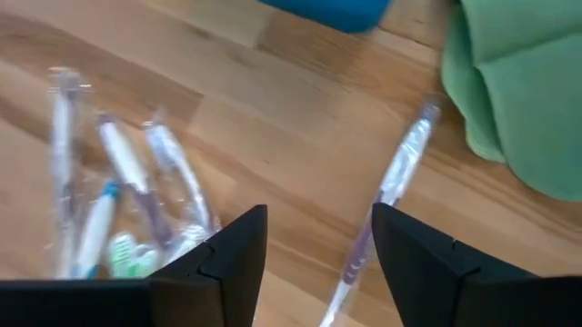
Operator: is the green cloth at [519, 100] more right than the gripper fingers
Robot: yes
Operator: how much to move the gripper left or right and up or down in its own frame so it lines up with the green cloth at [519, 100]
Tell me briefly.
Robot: It's 0.107 m right and 0.033 m up.
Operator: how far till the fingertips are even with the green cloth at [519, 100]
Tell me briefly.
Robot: That'd be 0.061 m.
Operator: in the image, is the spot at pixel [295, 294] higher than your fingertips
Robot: No.
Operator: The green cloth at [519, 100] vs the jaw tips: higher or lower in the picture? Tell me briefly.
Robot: The green cloth at [519, 100] is higher in the picture.
